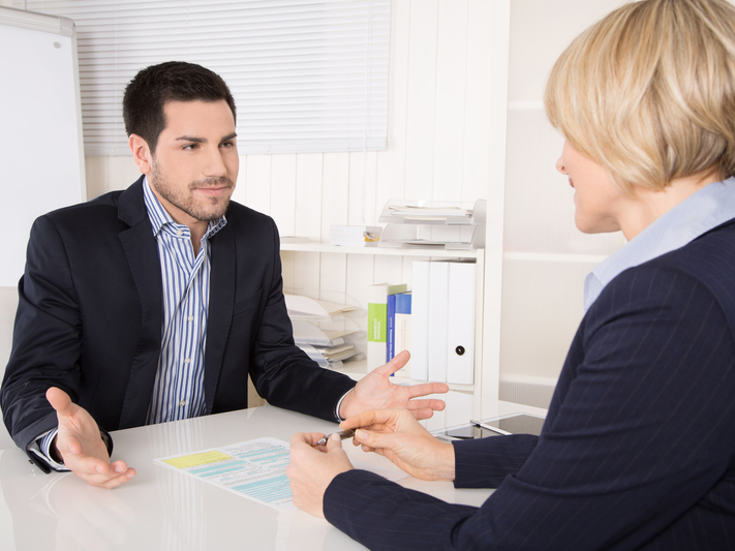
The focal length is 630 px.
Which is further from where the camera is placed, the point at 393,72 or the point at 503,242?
the point at 393,72

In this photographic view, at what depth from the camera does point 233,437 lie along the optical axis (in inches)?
48.9

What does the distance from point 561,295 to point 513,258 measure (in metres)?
0.20

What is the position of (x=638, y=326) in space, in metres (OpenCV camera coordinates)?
(0.25, 0.05, 0.59)

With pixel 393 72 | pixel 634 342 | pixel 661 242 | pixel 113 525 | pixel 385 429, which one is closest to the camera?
pixel 634 342

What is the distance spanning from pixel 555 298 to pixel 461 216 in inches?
16.2

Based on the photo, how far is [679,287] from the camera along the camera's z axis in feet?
1.91

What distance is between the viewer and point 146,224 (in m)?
1.55

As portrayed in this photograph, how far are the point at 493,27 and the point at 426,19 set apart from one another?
50 centimetres

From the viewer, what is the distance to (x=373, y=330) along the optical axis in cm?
227

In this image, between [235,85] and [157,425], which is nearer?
[157,425]

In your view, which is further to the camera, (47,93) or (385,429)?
(47,93)

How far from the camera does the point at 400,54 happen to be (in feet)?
8.17

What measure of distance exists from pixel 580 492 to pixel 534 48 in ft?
5.70

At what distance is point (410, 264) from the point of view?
2.54 metres

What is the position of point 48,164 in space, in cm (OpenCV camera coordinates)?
(-136, -47, 268)

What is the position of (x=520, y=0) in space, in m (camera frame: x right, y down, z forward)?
(0.49, -0.88, 2.02)

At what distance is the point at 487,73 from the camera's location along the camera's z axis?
7.86 feet

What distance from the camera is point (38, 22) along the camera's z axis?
2.65 metres

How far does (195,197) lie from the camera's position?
1.59 m

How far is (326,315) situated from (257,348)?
2.04ft

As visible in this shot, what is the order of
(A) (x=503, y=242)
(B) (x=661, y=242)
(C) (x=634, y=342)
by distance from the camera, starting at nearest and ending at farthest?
1. (C) (x=634, y=342)
2. (B) (x=661, y=242)
3. (A) (x=503, y=242)

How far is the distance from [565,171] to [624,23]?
0.66 ft
